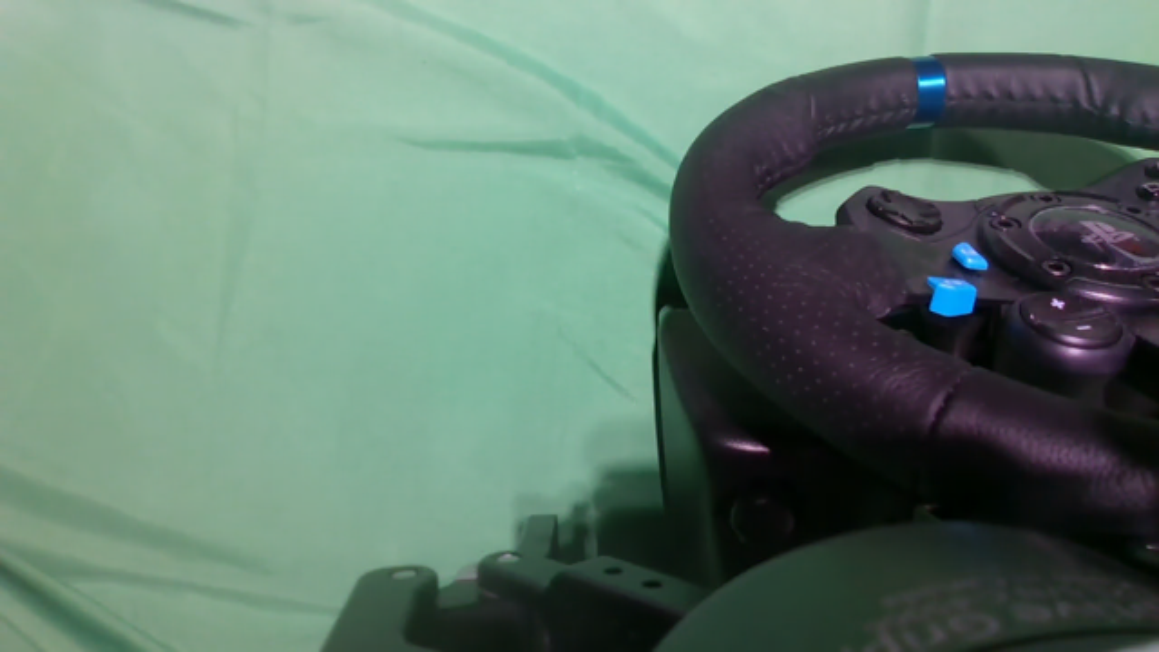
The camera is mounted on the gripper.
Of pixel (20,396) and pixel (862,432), pixel (20,396) is lower.
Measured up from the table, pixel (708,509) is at 117 mm.
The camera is 424 mm above the table.
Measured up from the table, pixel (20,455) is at 0 mm.
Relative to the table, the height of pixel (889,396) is 235 mm.
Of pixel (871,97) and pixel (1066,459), pixel (1066,459) is higher.
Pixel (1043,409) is 248 mm above the table.
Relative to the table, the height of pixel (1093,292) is 175 mm.
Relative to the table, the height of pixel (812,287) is 203 mm.
